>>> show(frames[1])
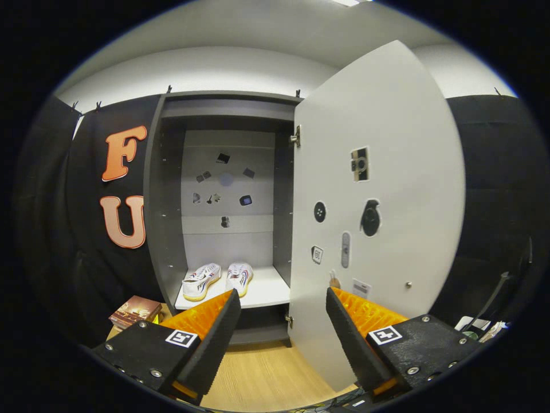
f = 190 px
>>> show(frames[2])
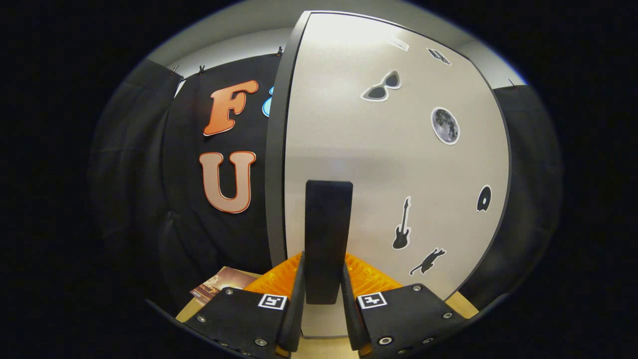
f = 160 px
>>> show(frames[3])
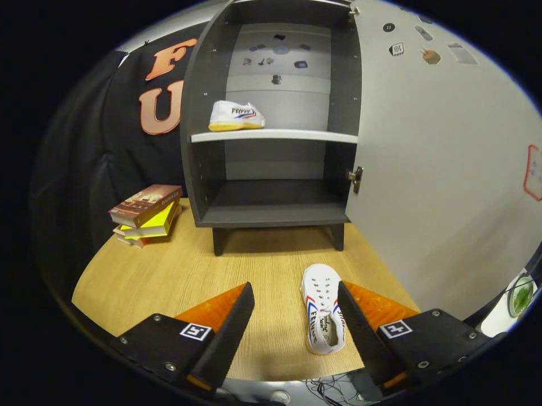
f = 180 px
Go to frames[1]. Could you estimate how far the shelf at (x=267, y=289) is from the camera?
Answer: 50.5 centimetres
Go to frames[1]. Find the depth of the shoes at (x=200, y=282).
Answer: 42.8 centimetres
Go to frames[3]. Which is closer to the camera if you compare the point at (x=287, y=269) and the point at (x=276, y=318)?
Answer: the point at (x=276, y=318)
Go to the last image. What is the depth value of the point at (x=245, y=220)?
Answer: 35.7 centimetres
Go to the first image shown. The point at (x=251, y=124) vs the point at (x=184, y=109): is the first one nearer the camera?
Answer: no
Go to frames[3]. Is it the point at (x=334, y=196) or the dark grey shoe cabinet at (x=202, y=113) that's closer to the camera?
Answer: the dark grey shoe cabinet at (x=202, y=113)
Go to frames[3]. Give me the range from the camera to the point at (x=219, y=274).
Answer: 36.0 centimetres
